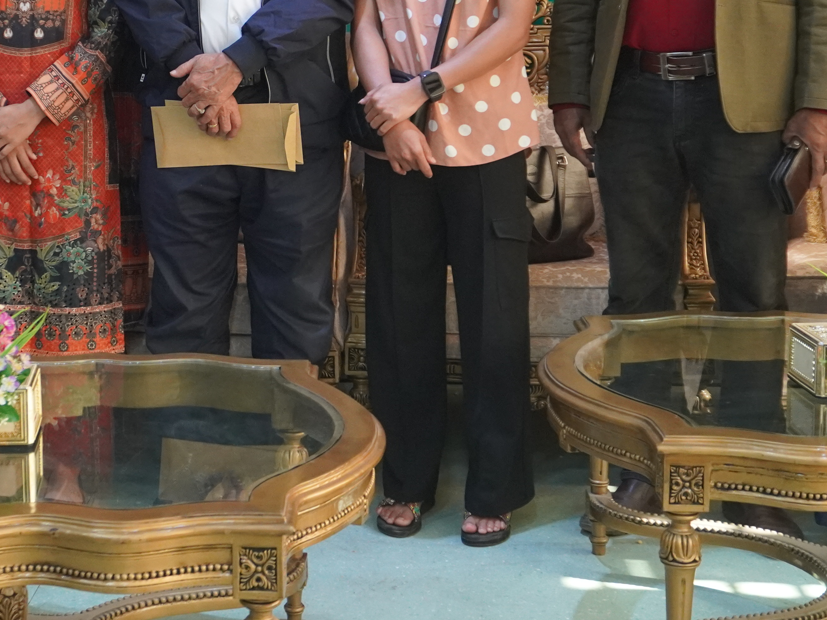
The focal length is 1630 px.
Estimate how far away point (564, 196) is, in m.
3.66
